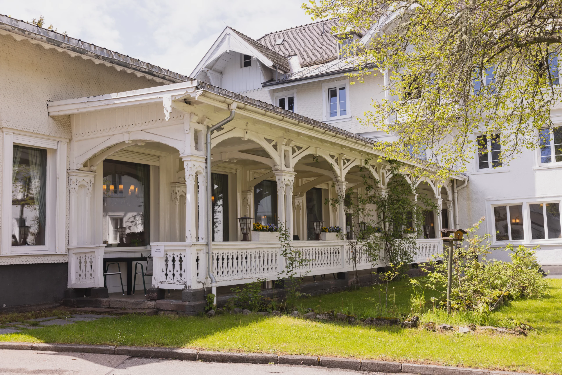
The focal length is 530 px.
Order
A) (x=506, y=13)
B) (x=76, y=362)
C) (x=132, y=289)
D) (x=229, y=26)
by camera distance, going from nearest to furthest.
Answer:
(x=76, y=362)
(x=506, y=13)
(x=132, y=289)
(x=229, y=26)

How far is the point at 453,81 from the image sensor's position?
9.48 meters

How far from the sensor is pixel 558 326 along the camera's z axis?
7617 millimetres

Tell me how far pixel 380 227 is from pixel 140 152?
21.6ft

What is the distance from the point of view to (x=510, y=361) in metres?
5.54

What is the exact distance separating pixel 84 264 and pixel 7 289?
4.60 ft

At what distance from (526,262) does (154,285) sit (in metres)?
7.68

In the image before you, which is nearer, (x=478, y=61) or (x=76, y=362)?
(x=76, y=362)

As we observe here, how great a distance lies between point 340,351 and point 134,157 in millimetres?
7347

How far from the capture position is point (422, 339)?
6.56 metres

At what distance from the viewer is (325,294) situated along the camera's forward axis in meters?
12.1

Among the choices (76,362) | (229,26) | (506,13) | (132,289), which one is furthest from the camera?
(229,26)

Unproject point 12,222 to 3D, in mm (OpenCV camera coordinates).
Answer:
(-4819, 633, 9508)

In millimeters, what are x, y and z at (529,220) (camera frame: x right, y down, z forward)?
(8767, 1158, 18672)

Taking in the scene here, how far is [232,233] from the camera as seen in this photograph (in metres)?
14.8

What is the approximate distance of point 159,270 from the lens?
29.5 feet

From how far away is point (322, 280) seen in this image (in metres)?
12.9

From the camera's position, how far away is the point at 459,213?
2044 cm

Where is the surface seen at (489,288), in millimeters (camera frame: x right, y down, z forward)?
(3404, 1655, 8641)

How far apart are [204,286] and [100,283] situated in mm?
2368

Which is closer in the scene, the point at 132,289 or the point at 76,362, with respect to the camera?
the point at 76,362

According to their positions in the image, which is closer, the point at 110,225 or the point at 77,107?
the point at 77,107

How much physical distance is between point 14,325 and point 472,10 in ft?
29.5
